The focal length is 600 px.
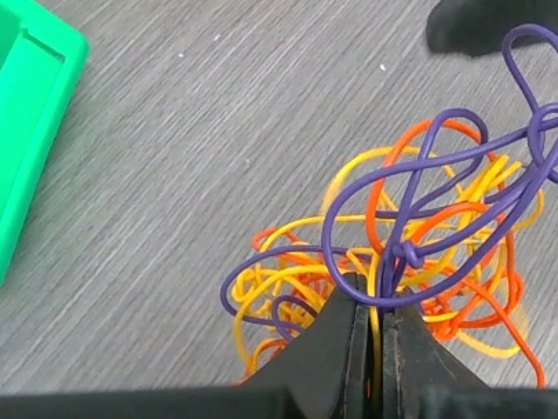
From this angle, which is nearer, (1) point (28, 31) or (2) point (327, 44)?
(1) point (28, 31)

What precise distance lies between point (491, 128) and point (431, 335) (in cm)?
24.2

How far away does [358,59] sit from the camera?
33.1cm

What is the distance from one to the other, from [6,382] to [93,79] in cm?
15.1

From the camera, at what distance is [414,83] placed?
32.6 cm

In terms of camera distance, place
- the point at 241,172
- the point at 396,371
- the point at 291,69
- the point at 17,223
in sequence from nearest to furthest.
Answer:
the point at 396,371
the point at 17,223
the point at 241,172
the point at 291,69

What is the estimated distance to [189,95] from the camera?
12.73 inches

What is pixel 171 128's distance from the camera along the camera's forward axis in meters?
0.317

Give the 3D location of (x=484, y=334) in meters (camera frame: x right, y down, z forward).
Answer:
(0.100, 0.061, 0.276)

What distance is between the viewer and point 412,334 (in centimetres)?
10.3

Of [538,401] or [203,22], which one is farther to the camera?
[203,22]

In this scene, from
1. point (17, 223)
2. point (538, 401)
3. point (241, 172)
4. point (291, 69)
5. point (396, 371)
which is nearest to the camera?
point (538, 401)

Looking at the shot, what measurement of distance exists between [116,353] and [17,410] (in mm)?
253

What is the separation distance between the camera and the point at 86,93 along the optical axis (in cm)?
32.4

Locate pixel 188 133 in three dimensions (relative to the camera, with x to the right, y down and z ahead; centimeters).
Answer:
(-4.4, -3.8, 31.6)

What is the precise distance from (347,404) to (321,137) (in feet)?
0.795

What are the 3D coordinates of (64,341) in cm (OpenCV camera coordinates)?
(-9.2, 5.8, 28.0)

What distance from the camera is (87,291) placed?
0.945 feet

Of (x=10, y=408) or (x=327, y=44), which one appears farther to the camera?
(x=327, y=44)

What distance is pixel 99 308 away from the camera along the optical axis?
0.285 metres

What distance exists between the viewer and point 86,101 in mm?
322

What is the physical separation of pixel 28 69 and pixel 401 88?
0.179 meters

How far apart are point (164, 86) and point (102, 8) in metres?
0.058
